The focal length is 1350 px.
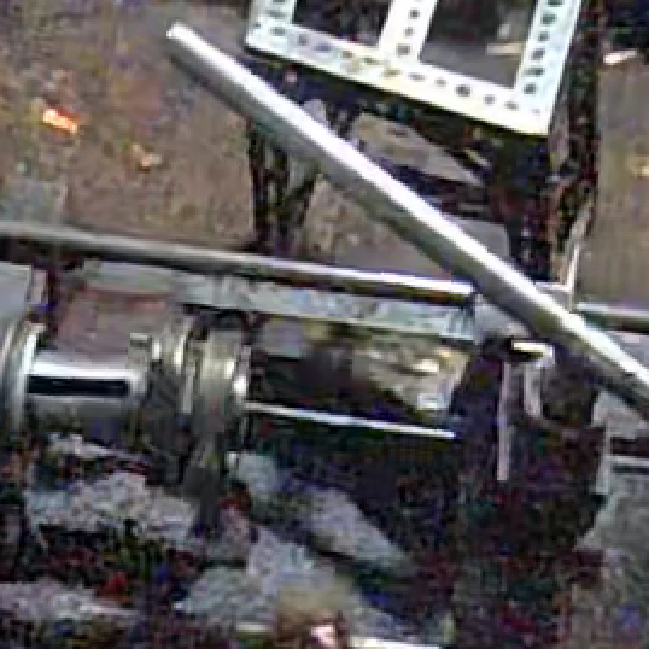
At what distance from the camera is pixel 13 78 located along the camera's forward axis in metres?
1.66

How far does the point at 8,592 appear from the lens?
71.3 centimetres

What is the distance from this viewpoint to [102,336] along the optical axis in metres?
0.83

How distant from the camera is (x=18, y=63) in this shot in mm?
1669

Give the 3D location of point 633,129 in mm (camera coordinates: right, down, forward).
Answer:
(393, -249, 1703)

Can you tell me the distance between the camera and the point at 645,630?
0.79 meters

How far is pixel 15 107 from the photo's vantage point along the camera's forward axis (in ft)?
5.40

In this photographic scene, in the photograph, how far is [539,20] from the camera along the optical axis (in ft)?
3.48

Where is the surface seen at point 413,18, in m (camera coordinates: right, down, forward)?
(0.070, -0.241, 1.046)

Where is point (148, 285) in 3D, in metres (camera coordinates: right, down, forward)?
(-0.111, -0.025, 0.852)

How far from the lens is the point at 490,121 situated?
3.391ft

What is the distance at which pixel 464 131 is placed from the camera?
3.634ft
